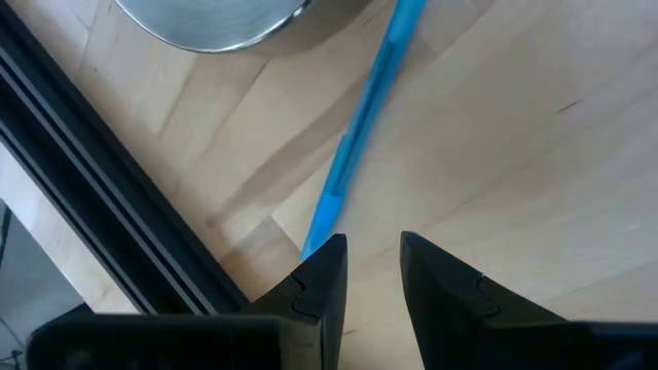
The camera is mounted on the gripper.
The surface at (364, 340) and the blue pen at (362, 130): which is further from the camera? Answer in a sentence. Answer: The surface at (364, 340) is further away.
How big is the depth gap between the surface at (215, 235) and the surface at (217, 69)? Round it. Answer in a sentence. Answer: The gap is 3 centimeters.
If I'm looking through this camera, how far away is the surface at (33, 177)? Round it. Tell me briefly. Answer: Looks like 18 centimeters.
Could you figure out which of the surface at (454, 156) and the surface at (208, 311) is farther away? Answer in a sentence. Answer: The surface at (208, 311) is the farther one.
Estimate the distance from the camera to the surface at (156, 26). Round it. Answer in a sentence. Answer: That's 11 centimeters.
